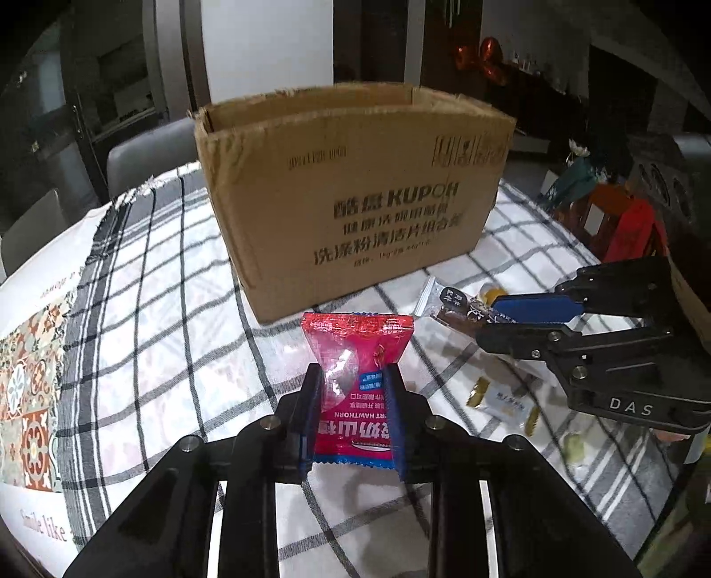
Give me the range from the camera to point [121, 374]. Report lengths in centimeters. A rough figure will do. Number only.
18

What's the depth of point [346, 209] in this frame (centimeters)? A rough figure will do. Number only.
16

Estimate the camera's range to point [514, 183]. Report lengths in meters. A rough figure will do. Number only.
1.98

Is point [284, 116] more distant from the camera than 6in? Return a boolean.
true

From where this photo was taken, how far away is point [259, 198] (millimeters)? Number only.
132

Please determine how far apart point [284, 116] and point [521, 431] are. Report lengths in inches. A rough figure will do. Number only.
13

